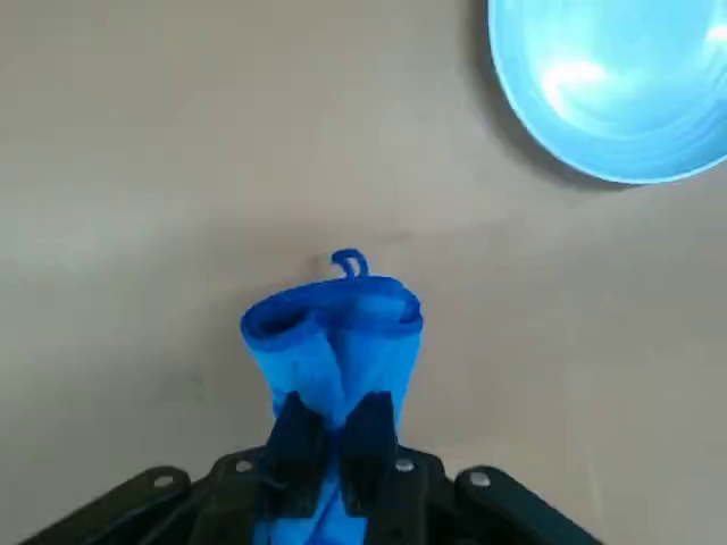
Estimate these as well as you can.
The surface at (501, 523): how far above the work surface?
0.21 m
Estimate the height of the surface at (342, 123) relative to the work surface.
0.00 m
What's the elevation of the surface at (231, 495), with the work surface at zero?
0.21 m
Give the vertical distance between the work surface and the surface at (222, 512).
0.21 m
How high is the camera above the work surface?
0.29 m
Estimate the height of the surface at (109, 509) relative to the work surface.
0.21 m
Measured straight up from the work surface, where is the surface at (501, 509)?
0.21 m
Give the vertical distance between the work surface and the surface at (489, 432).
0.00 m
